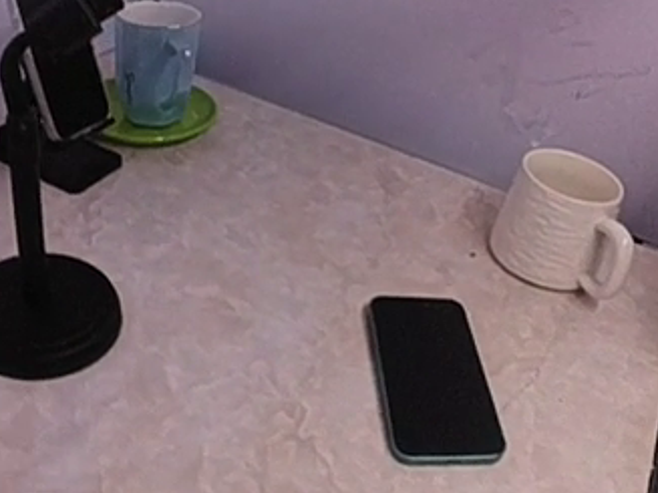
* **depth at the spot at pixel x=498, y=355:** 19.5 inches
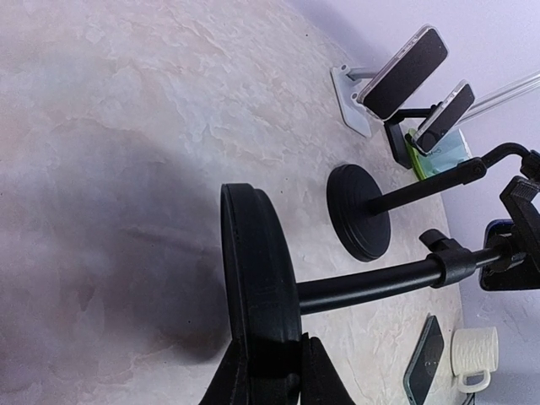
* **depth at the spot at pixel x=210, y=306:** 6.9 inches
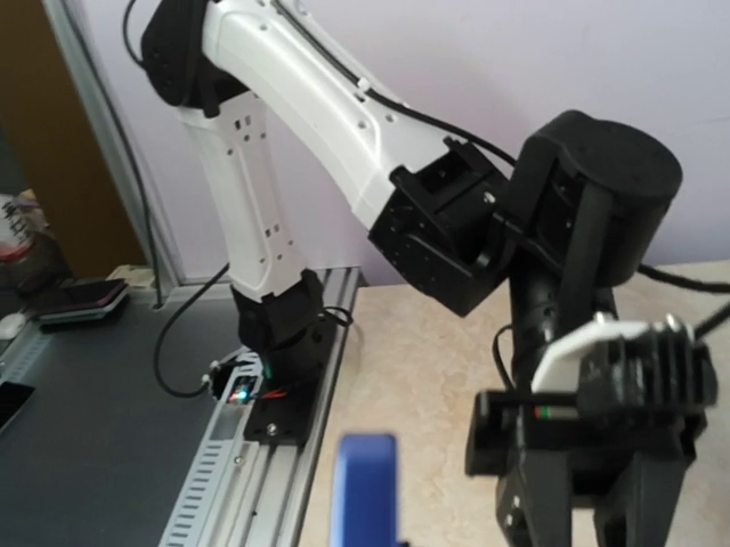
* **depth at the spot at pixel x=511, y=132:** 27.1 inches
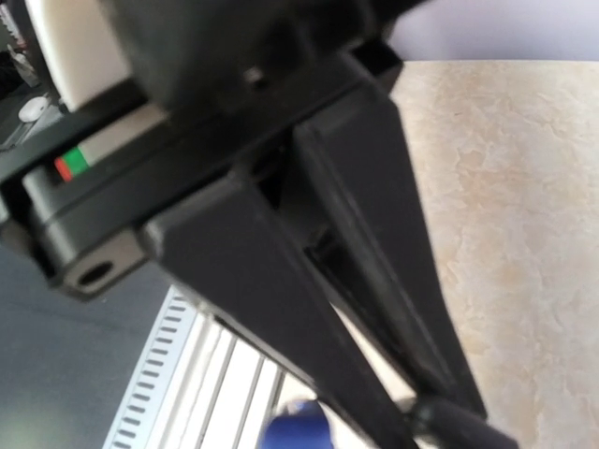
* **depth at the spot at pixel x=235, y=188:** 3.0 inches
